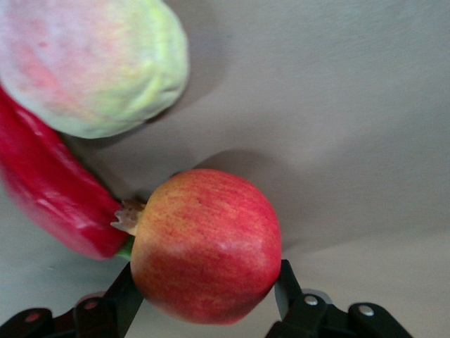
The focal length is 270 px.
<question>Does the pinkish peach located at (x=92, y=63) sit sideways between the red-yellow apple located at (x=208, y=243) and the image's right edge?</question>
<answer>no</answer>
<question>For which would a laser rangefinder at the camera measure a shorter light flight time: the pinkish peach located at (x=92, y=63) or the red chili pepper located at (x=50, y=190)?</question>
<answer>the pinkish peach</answer>
<question>To make 'the pinkish peach located at (x=92, y=63) is ___ the camera than the red chili pepper located at (x=50, y=190)' false, which would you put in the blank, farther from or closer to?</question>
<answer>farther from</answer>
<question>In a selfie-style mirrored version of this photo, is the red chili pepper located at (x=50, y=190) on the left side?</question>
<answer>no</answer>
